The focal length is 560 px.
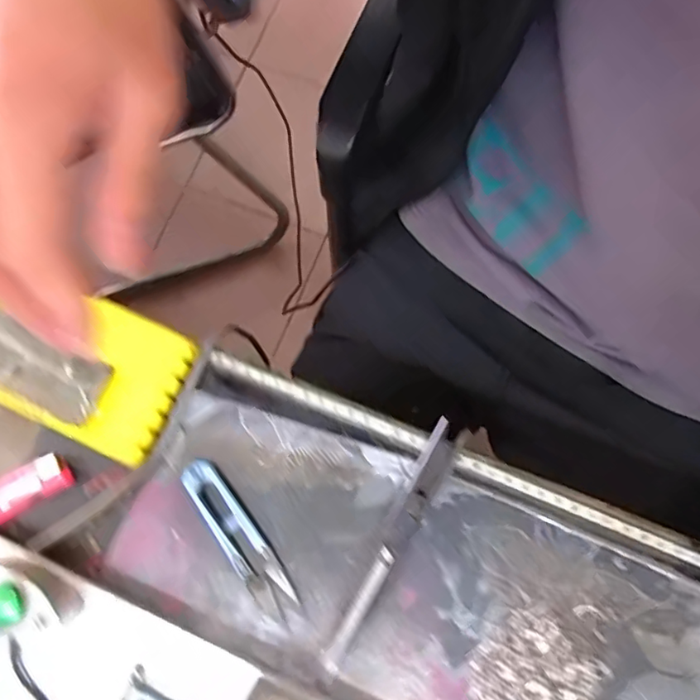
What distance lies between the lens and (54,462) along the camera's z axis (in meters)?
0.334

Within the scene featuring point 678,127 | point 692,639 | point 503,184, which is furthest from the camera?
point 503,184

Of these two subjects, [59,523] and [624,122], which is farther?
[59,523]

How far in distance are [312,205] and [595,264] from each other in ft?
2.369

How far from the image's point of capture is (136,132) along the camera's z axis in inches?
7.37

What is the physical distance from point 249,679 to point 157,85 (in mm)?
287

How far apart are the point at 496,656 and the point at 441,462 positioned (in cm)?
10.8

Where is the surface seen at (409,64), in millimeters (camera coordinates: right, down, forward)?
(40, -188, 367)

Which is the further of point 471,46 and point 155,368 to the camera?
point 155,368

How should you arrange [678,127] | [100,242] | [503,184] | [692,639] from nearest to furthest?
[100,242], [678,127], [692,639], [503,184]

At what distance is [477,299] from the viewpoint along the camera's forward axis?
471mm

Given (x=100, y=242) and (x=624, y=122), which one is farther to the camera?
(x=624, y=122)

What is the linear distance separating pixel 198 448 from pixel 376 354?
18.1 cm

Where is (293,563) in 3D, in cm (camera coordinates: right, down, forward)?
(-3.3, 12.4, 33.0)

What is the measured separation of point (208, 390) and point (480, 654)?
0.218 metres

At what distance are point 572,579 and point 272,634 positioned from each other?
0.172 metres

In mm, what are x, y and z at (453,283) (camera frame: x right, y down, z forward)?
(87, -56, 470)

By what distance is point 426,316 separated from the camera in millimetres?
471

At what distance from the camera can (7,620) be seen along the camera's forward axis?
28.3 centimetres

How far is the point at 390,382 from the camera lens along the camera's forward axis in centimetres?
47.3

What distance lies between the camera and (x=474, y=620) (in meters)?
0.319

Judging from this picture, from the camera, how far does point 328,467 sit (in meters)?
0.338

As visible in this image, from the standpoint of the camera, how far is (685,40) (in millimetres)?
253
